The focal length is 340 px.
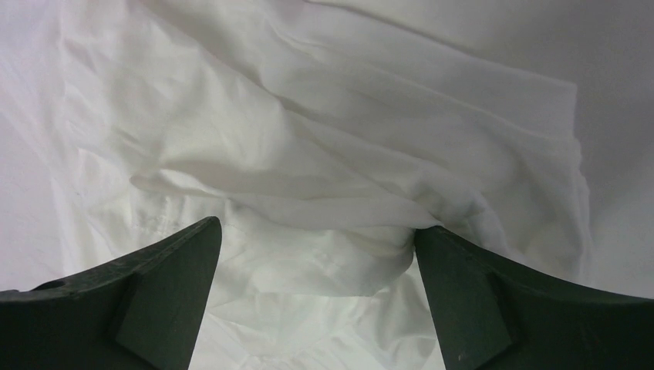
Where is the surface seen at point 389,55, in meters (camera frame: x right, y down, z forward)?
(0.023, -0.046, 0.118)

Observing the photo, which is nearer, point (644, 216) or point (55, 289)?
point (55, 289)

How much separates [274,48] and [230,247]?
9.3 cm

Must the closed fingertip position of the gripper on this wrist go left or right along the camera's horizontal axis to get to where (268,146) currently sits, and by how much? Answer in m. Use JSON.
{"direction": "left", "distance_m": 0.020}

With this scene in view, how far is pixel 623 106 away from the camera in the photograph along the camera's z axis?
0.338 ft

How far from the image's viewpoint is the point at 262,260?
0.156 meters

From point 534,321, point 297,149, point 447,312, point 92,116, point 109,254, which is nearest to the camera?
point 534,321

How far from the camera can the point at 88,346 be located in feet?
0.211

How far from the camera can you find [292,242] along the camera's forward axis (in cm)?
14.6

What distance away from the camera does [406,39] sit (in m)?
0.115

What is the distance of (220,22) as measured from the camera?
0.443ft

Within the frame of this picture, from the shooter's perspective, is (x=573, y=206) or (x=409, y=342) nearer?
(x=573, y=206)

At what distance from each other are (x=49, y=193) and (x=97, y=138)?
0.082m

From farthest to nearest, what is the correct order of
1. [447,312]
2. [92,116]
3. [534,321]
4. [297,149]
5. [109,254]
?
1. [109,254]
2. [92,116]
3. [297,149]
4. [447,312]
5. [534,321]

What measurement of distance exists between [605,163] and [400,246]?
3.00 inches

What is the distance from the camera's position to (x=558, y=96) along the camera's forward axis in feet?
0.353

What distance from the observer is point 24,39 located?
0.170m

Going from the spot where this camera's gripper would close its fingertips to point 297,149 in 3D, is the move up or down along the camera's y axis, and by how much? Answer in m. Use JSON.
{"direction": "up", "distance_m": 0.032}

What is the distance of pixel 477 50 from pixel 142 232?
0.605 feet

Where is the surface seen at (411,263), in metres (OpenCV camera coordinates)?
(0.038, 0.034, 0.146)

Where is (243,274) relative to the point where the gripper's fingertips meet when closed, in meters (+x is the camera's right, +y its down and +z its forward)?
(-0.037, 0.026, 0.014)

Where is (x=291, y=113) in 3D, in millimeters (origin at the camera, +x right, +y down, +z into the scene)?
(-13, -29, 136)

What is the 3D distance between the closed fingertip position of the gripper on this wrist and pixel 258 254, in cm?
3.2

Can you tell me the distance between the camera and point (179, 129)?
0.159 metres

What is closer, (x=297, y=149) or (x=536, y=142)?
(x=536, y=142)

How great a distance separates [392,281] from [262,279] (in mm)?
61
